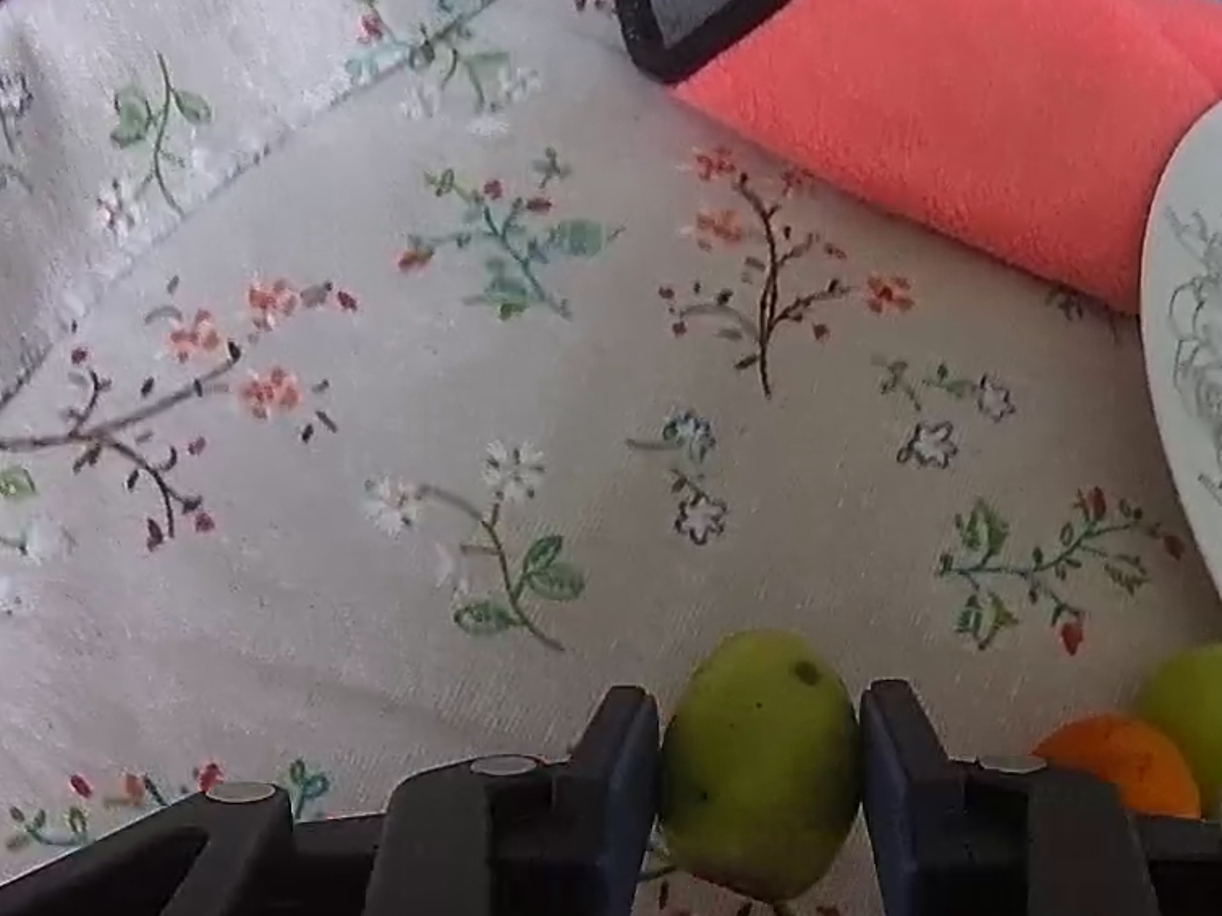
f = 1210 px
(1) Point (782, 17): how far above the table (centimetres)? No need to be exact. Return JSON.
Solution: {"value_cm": 3}
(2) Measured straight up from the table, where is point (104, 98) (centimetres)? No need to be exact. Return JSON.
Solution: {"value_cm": 2}
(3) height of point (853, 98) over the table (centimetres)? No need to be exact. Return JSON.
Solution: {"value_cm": 2}
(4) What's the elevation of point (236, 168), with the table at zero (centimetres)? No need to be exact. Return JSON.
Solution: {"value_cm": 0}
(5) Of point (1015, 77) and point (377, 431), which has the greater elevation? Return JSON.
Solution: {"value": "point (1015, 77)"}
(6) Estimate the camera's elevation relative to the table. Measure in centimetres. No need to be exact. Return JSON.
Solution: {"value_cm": 18}
